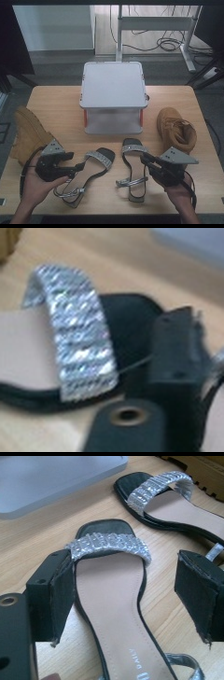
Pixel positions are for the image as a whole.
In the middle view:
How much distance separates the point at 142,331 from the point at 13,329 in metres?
0.085

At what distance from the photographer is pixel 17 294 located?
1.159ft

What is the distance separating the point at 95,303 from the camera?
0.879ft

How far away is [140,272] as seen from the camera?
0.346 metres

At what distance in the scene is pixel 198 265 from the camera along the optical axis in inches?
13.34

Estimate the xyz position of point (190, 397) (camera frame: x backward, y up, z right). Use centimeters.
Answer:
(-7.6, -1.0, 1.4)

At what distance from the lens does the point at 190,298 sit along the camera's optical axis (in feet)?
1.028

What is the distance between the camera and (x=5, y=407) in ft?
0.904

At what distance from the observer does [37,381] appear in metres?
0.264

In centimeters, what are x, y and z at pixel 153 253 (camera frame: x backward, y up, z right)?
(-36.1, 7.0, 3.4)

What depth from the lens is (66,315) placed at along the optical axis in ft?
0.848

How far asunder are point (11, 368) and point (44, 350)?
2.2 cm

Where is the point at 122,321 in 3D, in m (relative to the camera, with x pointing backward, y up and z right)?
(-0.274, 0.011, 0.007)

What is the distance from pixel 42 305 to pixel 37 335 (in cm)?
2.8

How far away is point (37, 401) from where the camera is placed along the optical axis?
0.259 metres
